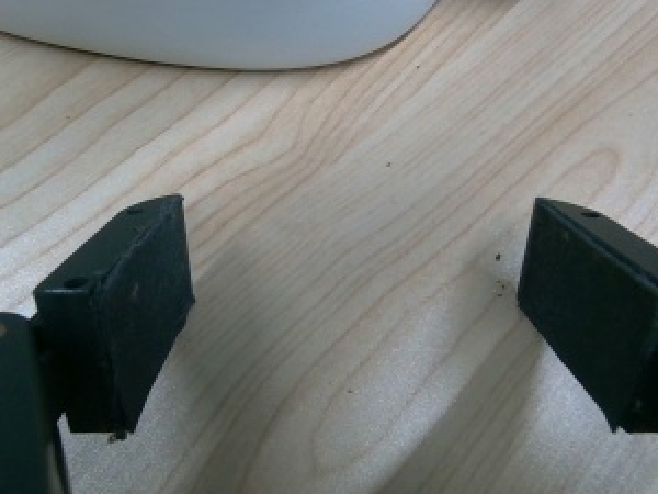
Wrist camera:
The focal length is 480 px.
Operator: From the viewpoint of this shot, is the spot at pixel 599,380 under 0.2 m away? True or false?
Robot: true
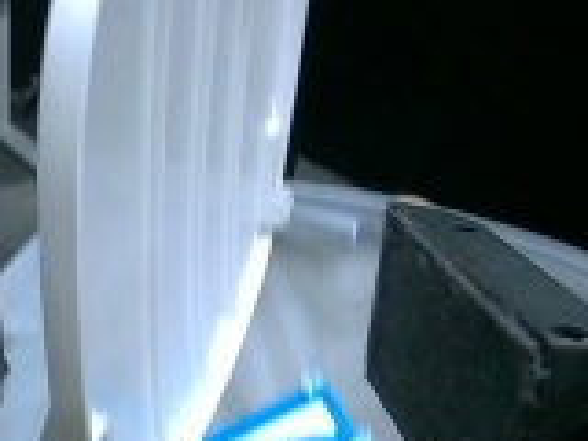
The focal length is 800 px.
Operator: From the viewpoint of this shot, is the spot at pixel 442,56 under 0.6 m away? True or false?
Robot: false
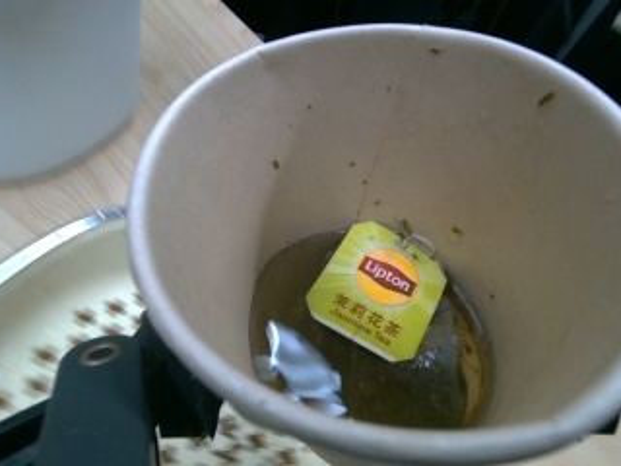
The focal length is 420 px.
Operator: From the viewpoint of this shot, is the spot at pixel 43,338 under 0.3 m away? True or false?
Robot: true
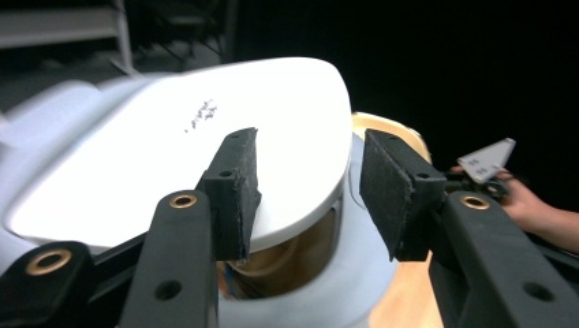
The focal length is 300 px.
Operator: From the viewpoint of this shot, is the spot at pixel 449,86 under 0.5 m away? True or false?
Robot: false
